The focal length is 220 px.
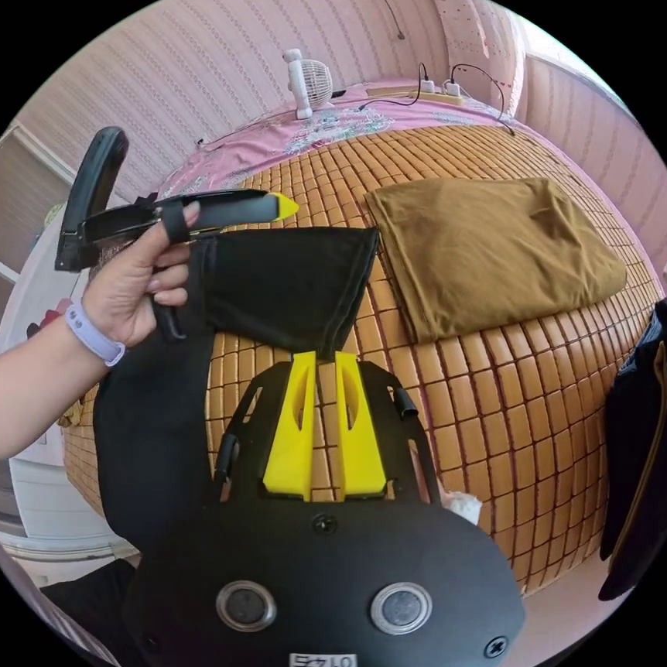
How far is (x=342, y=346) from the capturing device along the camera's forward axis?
199 millimetres

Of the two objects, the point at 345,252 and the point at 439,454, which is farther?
the point at 345,252

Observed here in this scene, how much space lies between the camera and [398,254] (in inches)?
8.18

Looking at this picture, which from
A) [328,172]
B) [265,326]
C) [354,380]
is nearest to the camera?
[354,380]

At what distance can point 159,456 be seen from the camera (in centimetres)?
21.3

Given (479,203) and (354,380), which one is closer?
(354,380)

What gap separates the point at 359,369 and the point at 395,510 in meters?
0.065

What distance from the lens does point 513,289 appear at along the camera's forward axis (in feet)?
0.485

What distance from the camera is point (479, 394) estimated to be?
149 mm

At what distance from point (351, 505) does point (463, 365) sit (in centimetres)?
15.8

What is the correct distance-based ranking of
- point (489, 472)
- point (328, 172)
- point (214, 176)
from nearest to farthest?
point (489, 472) < point (328, 172) < point (214, 176)

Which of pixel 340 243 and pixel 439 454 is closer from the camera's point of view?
pixel 439 454

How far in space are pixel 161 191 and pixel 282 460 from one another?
4.505ft

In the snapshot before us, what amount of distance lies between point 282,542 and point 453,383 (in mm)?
167

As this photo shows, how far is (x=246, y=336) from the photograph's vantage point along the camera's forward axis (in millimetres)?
235

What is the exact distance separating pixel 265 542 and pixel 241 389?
20.3cm

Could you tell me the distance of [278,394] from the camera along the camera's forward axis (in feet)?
0.279

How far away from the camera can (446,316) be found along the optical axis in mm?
167

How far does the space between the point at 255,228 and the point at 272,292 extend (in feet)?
0.499

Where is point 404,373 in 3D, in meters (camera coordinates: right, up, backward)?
(0.059, -0.033, -0.174)

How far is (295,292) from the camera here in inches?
9.25

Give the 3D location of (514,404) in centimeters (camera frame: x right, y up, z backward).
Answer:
(15.2, -5.4, -13.6)

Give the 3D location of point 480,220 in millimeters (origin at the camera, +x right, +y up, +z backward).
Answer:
(151, 119, -179)
